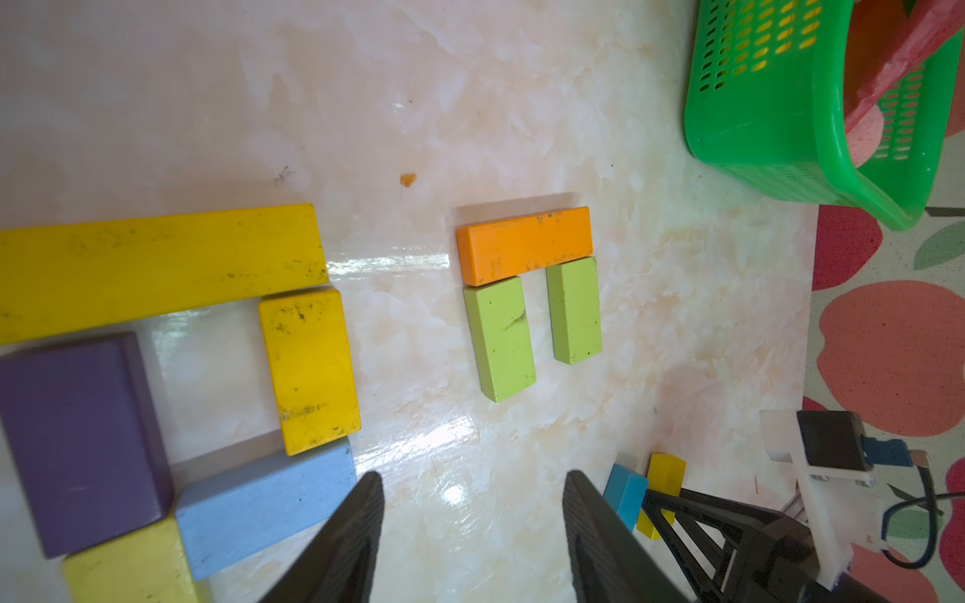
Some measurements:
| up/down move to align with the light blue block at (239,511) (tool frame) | Down: 1.5 inches. |
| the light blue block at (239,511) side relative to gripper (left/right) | Left. |
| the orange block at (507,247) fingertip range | 4.4 inches. |
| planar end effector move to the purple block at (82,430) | Left: 4.8 inches and up: 0.3 inches. |
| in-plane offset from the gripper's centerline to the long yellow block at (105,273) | Left: 4.5 inches and up: 1.9 inches. |
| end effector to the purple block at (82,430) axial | 0.5 inches. |
